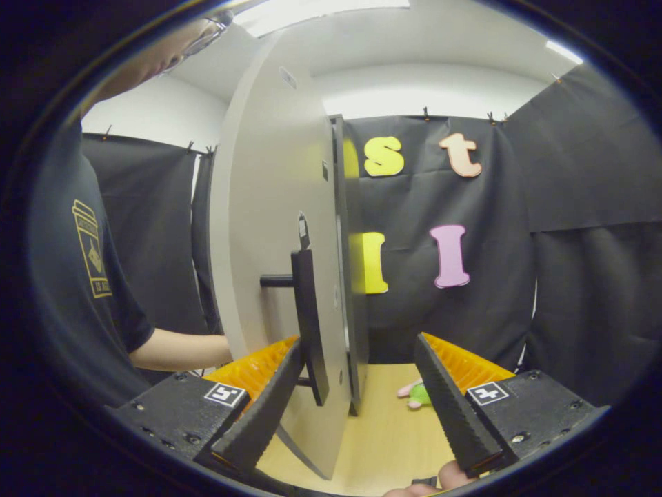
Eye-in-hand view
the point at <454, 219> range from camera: 0.942 m
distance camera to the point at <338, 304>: 0.473 m
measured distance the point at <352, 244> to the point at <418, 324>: 0.682 m
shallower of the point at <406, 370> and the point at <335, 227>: The point at <335, 227>
